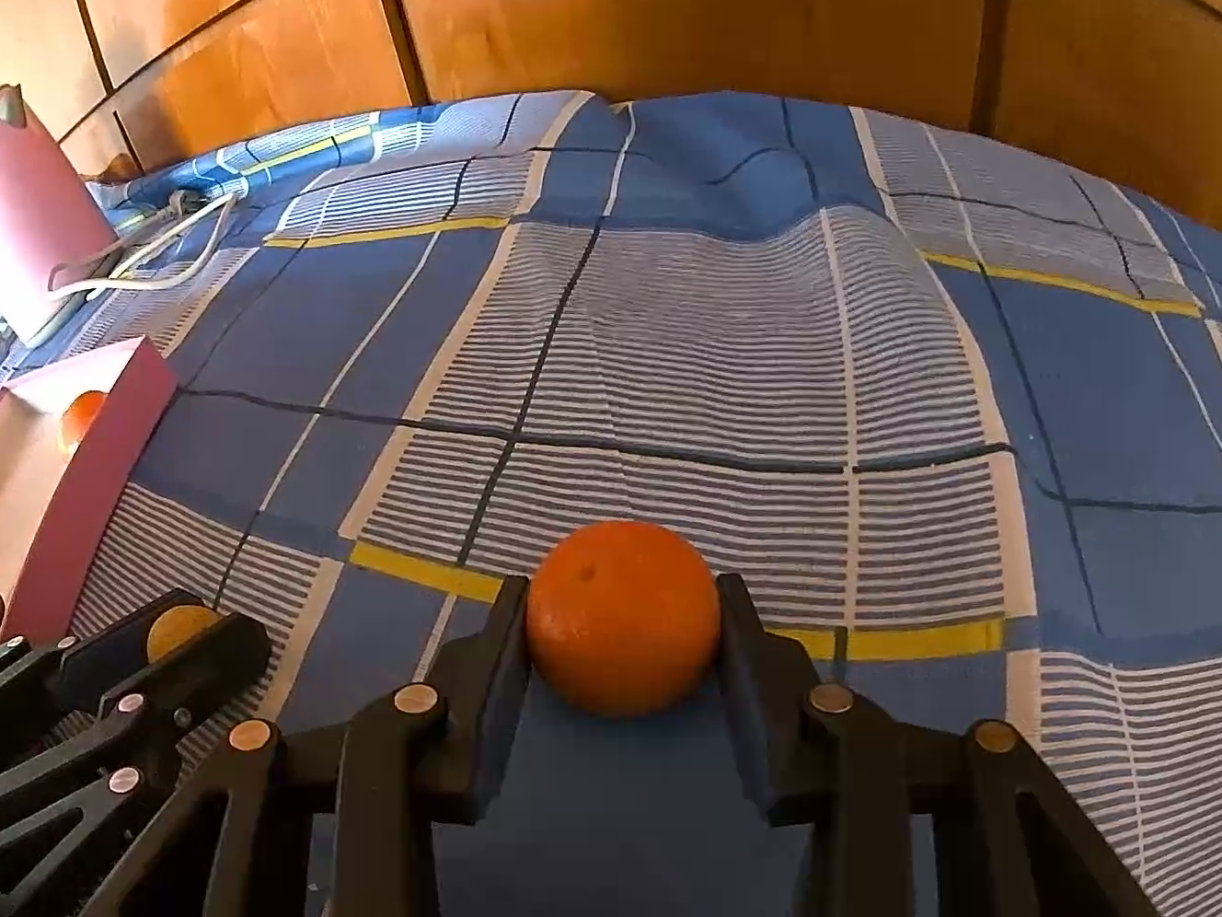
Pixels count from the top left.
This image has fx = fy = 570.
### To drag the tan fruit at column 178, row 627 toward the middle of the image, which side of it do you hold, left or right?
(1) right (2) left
1

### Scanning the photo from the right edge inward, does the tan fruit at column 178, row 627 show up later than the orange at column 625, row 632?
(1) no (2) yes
2

